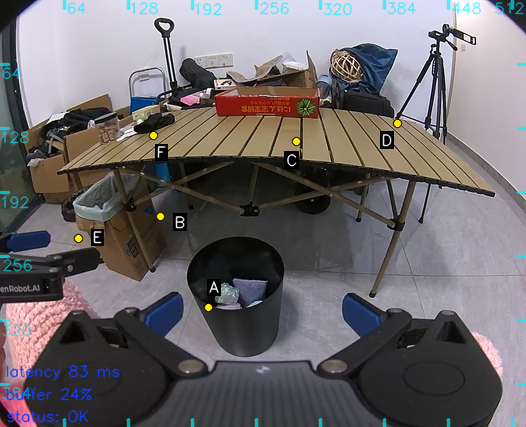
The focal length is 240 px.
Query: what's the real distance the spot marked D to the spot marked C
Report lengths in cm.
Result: Approximately 49.6 cm.
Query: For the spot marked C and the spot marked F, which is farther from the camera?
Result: The spot marked F.
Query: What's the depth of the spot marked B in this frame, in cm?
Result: Approximately 116.6 cm.
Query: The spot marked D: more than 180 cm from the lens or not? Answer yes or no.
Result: No.
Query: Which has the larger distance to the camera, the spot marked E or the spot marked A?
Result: The spot marked E.
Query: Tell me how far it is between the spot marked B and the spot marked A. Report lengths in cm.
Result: Approximately 84.1 cm.
